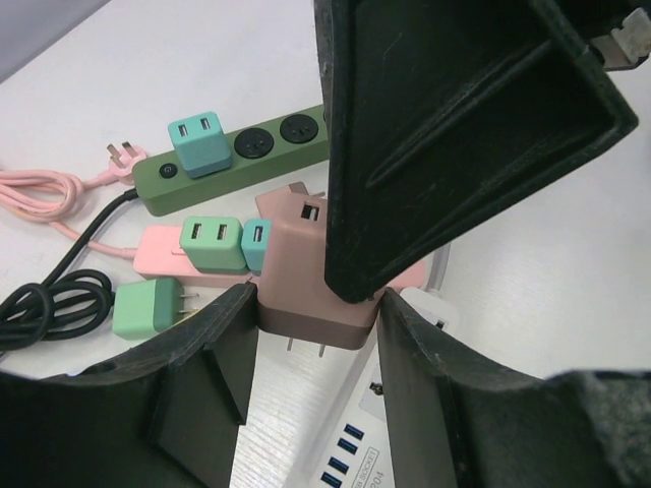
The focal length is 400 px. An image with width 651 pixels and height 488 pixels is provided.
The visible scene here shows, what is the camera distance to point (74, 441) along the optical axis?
1.91 inches

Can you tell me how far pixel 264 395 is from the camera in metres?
0.292

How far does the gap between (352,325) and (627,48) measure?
0.332ft

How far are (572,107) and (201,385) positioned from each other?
9.7 cm

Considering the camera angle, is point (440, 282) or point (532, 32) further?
point (440, 282)

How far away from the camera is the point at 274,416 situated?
0.938ft

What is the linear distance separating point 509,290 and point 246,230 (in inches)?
8.71

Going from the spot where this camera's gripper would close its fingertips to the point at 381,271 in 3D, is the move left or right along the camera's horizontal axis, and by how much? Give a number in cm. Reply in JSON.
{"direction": "right", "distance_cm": 1.9}

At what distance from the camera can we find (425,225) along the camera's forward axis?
103 mm

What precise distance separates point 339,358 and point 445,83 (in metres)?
0.250

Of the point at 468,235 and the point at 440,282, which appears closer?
the point at 440,282

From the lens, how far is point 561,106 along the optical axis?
0.269 feet

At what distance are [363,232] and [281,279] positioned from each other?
34 millimetres

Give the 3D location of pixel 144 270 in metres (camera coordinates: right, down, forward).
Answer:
(-0.144, 0.018, 0.308)

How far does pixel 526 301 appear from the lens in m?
0.328

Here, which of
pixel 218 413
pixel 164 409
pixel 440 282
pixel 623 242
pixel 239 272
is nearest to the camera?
pixel 164 409

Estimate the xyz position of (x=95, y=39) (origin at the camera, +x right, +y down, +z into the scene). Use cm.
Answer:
(-28.5, -25.3, 47.8)

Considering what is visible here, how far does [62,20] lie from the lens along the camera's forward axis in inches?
19.79

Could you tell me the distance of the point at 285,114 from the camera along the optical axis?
1.379 ft

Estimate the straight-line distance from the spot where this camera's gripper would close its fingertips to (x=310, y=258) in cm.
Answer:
3.1

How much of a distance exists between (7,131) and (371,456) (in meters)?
0.468

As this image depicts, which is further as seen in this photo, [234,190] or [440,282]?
[234,190]

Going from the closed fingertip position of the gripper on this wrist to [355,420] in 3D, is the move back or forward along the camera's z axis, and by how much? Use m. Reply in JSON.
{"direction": "forward", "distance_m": 0.109}

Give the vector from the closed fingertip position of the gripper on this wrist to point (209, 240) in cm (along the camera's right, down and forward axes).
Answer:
(-7.7, -2.1, 11.8)

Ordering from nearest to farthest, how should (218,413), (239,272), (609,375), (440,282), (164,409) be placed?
1. (609,375)
2. (164,409)
3. (218,413)
4. (239,272)
5. (440,282)

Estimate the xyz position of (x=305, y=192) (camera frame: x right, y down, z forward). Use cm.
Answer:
(-2.1, -4.7, 34.4)

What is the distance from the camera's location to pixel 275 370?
0.300m
